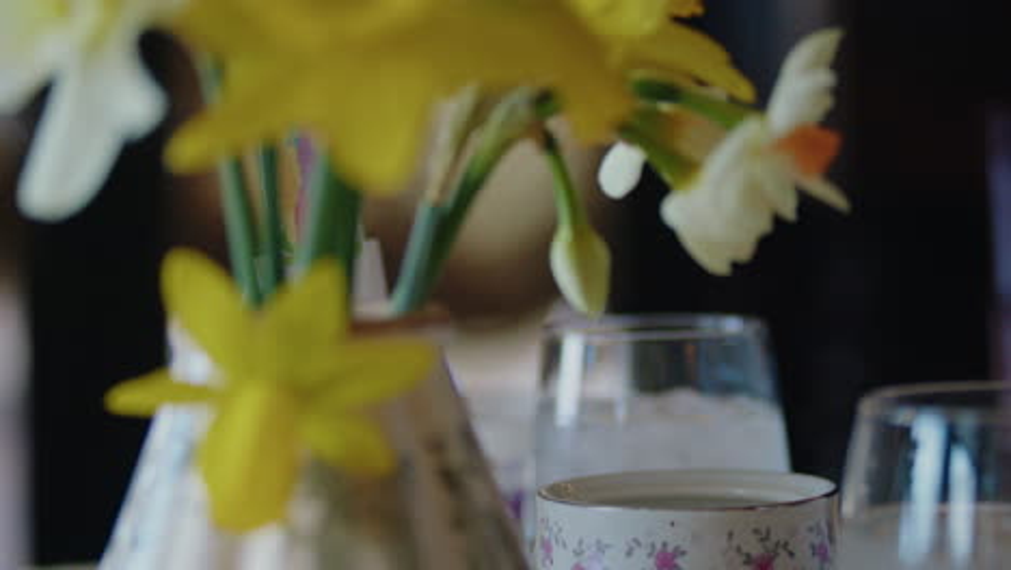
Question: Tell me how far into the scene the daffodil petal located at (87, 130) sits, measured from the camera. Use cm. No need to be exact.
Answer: About 50 centimetres from the camera.

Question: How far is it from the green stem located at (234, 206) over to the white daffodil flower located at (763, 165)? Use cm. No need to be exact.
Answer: Around 14 centimetres.

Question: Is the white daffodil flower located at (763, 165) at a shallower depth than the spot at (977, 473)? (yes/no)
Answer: yes

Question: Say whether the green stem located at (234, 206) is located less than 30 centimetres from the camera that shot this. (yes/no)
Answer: no

